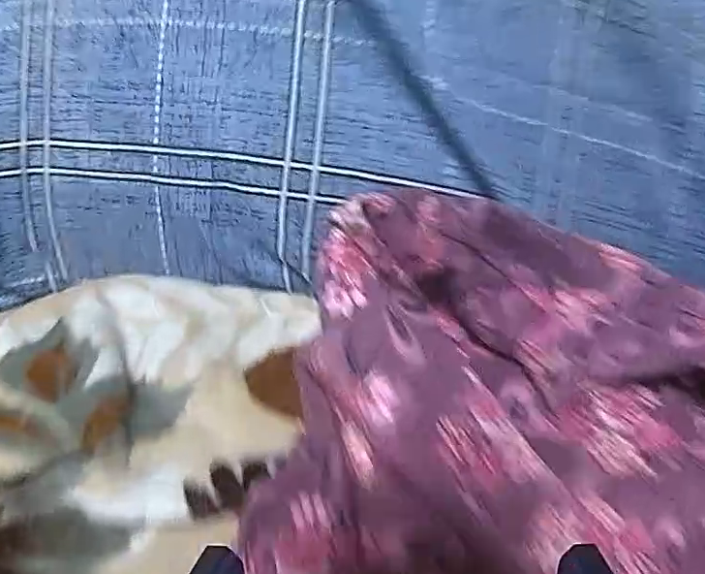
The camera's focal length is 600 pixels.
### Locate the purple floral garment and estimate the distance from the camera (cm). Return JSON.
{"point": [528, 503], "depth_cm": 24.3}

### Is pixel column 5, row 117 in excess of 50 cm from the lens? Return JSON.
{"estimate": false}

